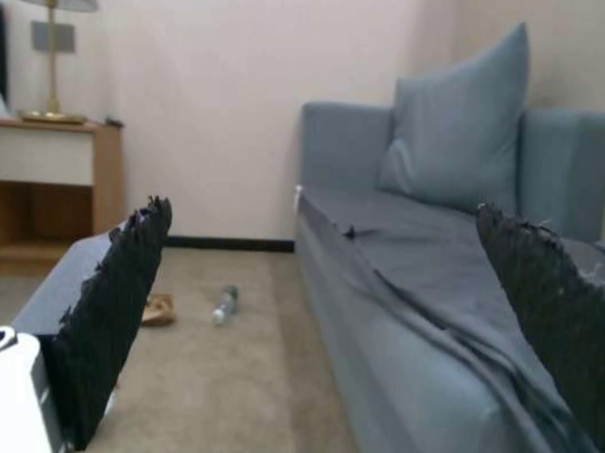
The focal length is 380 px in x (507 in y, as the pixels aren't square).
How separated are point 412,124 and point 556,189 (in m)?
0.599

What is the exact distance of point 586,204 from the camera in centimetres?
106.3

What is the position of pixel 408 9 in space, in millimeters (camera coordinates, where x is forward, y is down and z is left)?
(1845, -812, -527)

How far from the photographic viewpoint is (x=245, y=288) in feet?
4.893

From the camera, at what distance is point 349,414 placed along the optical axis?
2.652 ft

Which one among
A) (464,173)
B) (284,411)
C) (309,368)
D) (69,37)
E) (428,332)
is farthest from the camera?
(69,37)

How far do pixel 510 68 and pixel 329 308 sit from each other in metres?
0.852

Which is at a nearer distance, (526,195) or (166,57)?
(526,195)

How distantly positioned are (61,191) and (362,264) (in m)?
1.464

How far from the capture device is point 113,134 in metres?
1.533

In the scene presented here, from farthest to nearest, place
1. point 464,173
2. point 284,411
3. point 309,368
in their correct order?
1. point 464,173
2. point 309,368
3. point 284,411

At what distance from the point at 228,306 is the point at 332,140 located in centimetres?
78.5

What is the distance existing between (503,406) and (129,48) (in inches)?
70.68

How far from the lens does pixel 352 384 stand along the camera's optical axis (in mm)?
782

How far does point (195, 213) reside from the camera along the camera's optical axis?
1.824 meters

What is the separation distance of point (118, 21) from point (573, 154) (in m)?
1.797

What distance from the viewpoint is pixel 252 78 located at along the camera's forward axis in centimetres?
178.3

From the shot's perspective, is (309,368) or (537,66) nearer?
(309,368)

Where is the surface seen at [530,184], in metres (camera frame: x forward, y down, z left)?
(1.184, -0.099, -0.720)

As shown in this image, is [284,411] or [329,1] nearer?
[284,411]

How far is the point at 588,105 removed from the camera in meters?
1.122

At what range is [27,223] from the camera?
5.084 feet

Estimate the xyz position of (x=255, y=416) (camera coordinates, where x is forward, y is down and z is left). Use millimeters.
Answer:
(868, 331, 108)
